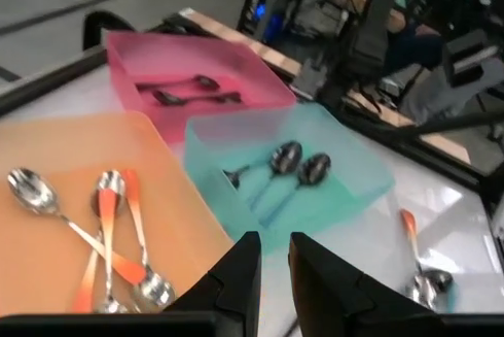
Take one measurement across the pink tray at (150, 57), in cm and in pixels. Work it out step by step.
Real size ≈ 27.3 cm
Opposite edges: (113, 85), (293, 96)
Size in the image = √((293 − 113)² + (96 − 85)²) = 180 px
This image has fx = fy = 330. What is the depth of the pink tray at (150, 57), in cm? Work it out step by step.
Distance from the camera = focal length × real size ÷ size in the image = 330 × 27.3 ÷ 180 = 50.0 cm
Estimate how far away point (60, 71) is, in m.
0.465
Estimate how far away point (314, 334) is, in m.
0.081
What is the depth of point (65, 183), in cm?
35.6
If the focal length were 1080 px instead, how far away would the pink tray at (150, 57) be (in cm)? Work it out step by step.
Distance from the camera = focal length × real size ÷ size in the image = 1080 × 27.3 ÷ 180 = 163.8 cm
